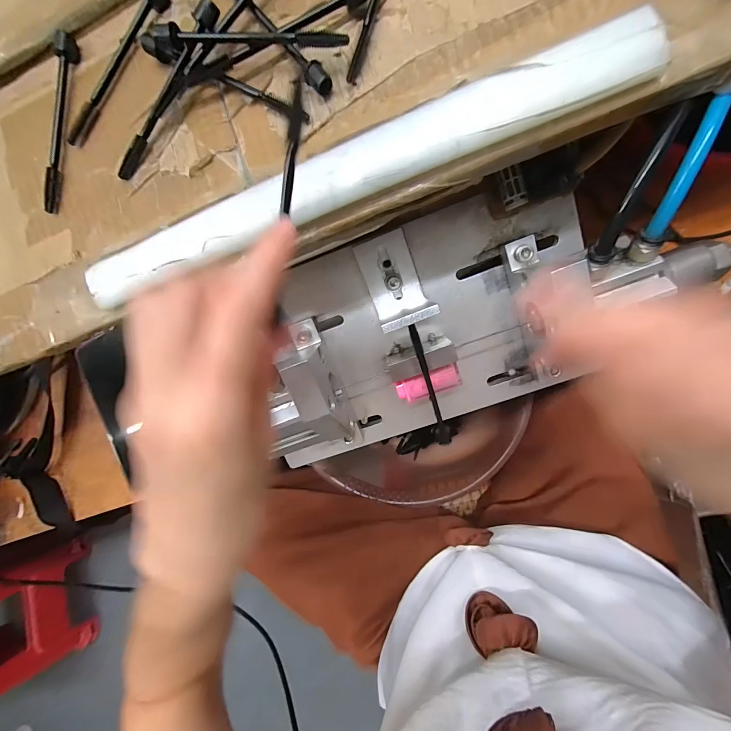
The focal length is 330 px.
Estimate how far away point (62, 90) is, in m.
0.192
